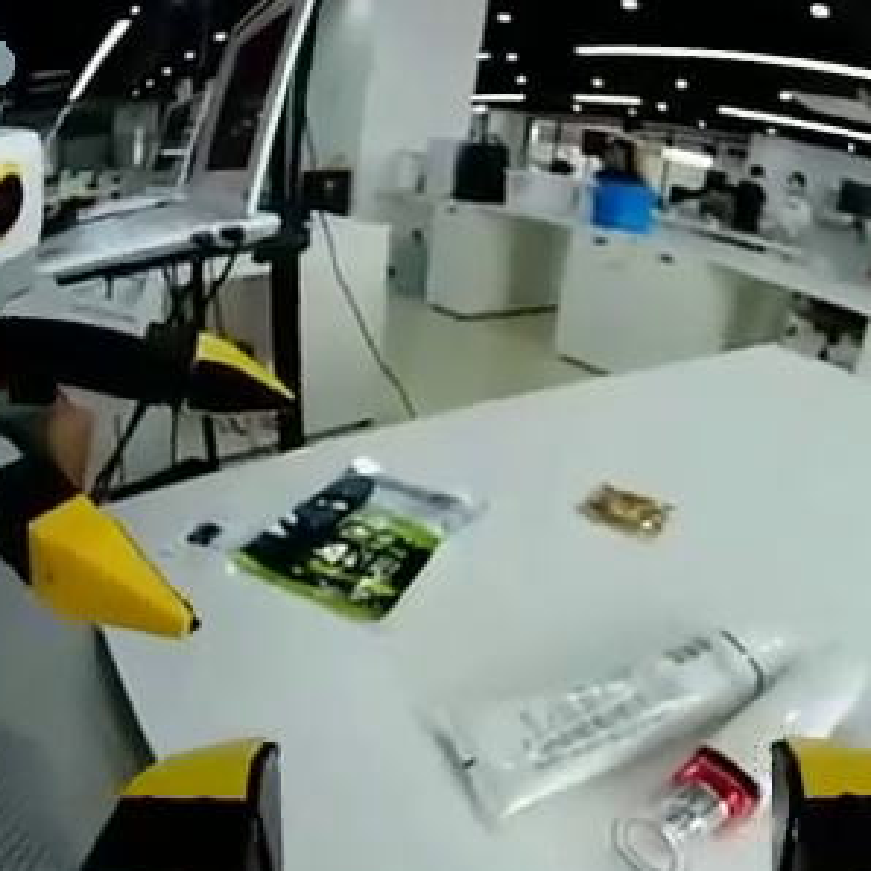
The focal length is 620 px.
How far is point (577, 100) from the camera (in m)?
5.19
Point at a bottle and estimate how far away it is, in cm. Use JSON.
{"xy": [717, 790], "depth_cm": 22.1}
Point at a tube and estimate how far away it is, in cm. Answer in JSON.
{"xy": [530, 746], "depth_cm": 25.9}
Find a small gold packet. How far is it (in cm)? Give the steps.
Location: (615, 507)
Edge pixels: (585, 497), (665, 524)
Apparent size = √((665 - 585)² + (524 - 497)²) = 84 px
True size ≈ 6.7 cm
Depth = focal length · true size / apparent size = 620 · 6.7 / 84 = 49.5 cm
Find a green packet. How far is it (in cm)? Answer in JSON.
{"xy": [349, 548], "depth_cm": 38.7}
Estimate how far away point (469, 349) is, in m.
3.23
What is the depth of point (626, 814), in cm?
24.2
